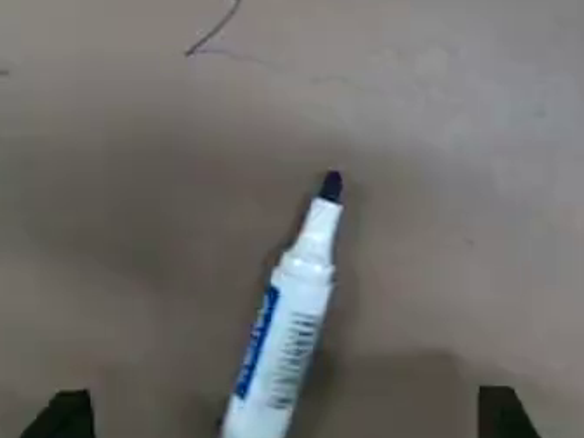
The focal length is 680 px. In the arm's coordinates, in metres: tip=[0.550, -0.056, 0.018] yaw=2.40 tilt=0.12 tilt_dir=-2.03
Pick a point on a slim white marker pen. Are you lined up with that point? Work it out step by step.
Slim white marker pen: pixel (266, 407)
Spot straight below the gripper: (294, 386)
Gap right in the picture ≈ -0.007 m
Gap up in the picture ≈ -0.005 m
Picture right, in the arm's axes = (cos(yaw), sin(yaw)) = (cos(2.40), sin(2.40)) = (-0.737, 0.675)
Picture up, in the arm's axes = (-sin(yaw), cos(yaw)) = (-0.675, -0.737)
Move = gap right × picture right + gap up × picture up = -0.007 × (-0.737, 0.675) + (-0.005) × (-0.675, -0.737) = (0.009, -0.001) m
New position = tip + move = (0.550, -0.056) + (0.009, -0.001) = (0.559, -0.057) m
Distance to move = √(0.009² + (-0.001)²) = 0.009 m
Lined up (within 0.02 m)? 0.009 < 0.02, so yes
